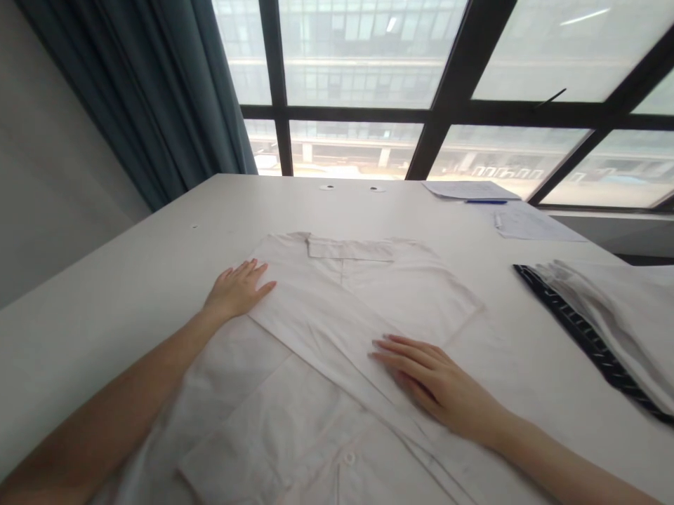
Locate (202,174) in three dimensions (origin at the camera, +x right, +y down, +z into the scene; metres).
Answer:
(-0.735, -0.568, 1.145)

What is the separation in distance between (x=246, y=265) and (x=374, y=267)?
0.263 m

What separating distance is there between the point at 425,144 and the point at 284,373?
1438 millimetres

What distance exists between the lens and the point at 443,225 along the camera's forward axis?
66.1 cm

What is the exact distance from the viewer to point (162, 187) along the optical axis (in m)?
1.146

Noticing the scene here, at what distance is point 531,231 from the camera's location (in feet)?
2.153

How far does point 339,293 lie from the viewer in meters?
0.406

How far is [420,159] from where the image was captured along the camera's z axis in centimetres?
127.2

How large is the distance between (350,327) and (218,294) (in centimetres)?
22.3

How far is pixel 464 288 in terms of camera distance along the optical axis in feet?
1.432

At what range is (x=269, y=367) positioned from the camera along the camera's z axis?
0.957ft

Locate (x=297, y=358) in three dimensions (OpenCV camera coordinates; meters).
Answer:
(-0.055, 0.197, 0.302)

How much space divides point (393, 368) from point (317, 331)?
0.395 feet

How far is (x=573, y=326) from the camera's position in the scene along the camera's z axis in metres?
0.372

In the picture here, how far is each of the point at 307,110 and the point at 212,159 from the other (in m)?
0.595

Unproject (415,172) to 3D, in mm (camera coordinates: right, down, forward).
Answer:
(456, -629, 1326)

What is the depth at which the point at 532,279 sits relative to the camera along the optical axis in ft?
1.525
